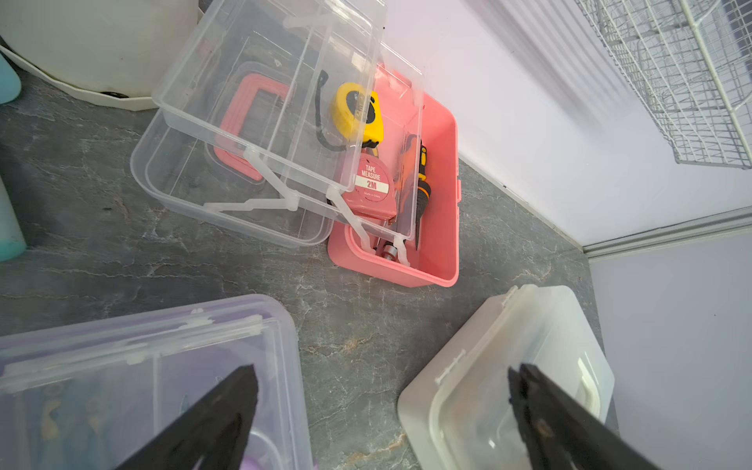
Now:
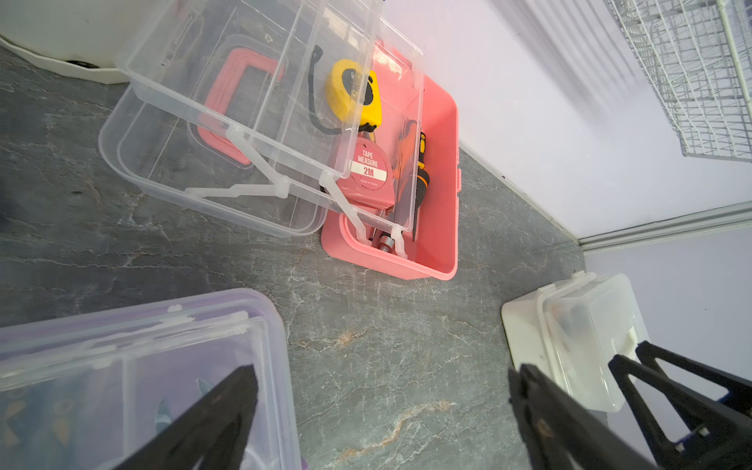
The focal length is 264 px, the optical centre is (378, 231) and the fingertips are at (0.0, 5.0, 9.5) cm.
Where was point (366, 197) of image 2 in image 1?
[369, 209]
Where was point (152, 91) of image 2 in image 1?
[177, 118]
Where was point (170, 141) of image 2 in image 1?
[189, 160]
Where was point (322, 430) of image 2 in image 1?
[330, 433]
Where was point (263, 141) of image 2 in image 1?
[275, 159]
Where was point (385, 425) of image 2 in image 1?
[391, 430]
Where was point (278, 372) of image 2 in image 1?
[290, 373]
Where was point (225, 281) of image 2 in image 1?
[238, 289]
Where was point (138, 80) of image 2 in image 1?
[167, 110]
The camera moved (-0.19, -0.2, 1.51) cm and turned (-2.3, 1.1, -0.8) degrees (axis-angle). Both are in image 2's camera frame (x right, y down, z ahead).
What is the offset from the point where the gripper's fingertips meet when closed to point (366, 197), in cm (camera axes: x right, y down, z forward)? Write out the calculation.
Same point in image 1: (369, 209)
Lens distortion: small
With the camera's turn undone = (369, 209) rotated by (2.3, -1.1, 0.8) degrees = (364, 198)
Shift in x = 364 - 366 = -2 px, too small to triangulate
Estimated depth: about 23.1 cm
Right of the camera: about -1.1 cm
Down from the camera: about -2.8 cm
Offset = (right, down, depth) - fingertips = (-1.1, -2.8, 23.1) - (0.0, 5.0, 9.5) = (-1.1, -7.8, 13.6) cm
Would the fingertips close on that exact spot? no
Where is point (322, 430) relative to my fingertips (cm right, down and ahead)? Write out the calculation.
Same point in image 1: (330, 433)
Lens distortion: small
With the camera's turn undone = (330, 433) rotated by (2.3, -1.1, 0.8) degrees = (324, 417)
Shift in y = 417 - 430 = -13 px
Pixels from centre = 417 - 231 = 186 px
Depth = (focal length * move down - pixels from centre * move ahead) / shift = (264 * (-0.2) - 186 * 1.51) / (-13) = (-52.8 - 280.86) / (-13) = -333.66 / (-13) = 25.7 cm
Right of the camera: about -5.5 cm
Down from the camera: about 18.2 cm
Offset = (right, down, depth) - fingertips = (-5.5, 18.2, 25.7) - (0.0, 5.0, 9.5) = (-5.5, 13.2, 16.2) cm
Would the fingertips close on that exact spot? no
